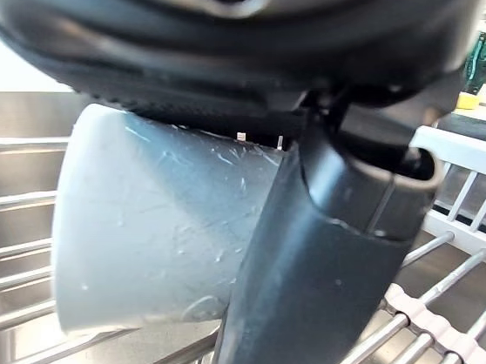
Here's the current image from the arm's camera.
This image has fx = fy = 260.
Prompt: Pick the nearer of point (180, 285) and point (14, 198).
Response: point (180, 285)

Prompt: How far apart, point to point, are point (180, 285) and point (285, 287), in centimeters?
Response: 3.0

Prompt: From the camera, how far is point (103, 223), in centimeters?
Response: 6.9

Prompt: What's the distance from my viewpoint to point (70, 322), in centimeters?
Response: 7.3

Prompt: What distance separates point (103, 223) from point (95, 269), in centimeters?
Response: 1.2

Prompt: I want to know how far point (95, 269) is from the camera. Measure in centimeters.
Response: 7.0

Prompt: How far into the scene is point (285, 287), counting from the camera, in centimeters?
Response: 5.8

Prompt: What distance is point (378, 115) from the camera at, in centimeters?
Response: 5.2

